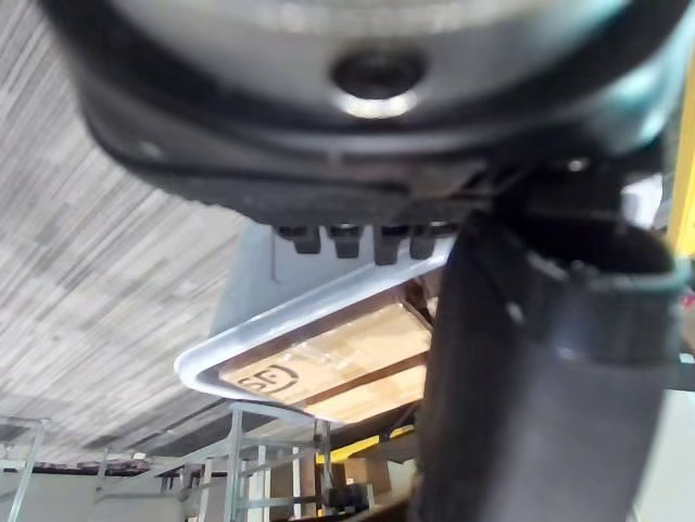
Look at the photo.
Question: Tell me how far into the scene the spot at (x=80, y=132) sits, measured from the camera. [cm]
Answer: 77.4

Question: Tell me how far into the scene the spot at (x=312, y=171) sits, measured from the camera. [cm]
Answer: 5.0

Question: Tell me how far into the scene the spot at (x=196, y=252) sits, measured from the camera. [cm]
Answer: 122.4

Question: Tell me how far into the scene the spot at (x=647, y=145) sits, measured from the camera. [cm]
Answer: 4.7

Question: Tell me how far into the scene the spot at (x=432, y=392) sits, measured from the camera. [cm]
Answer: 6.6

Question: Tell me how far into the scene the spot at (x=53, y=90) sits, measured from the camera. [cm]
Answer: 68.9

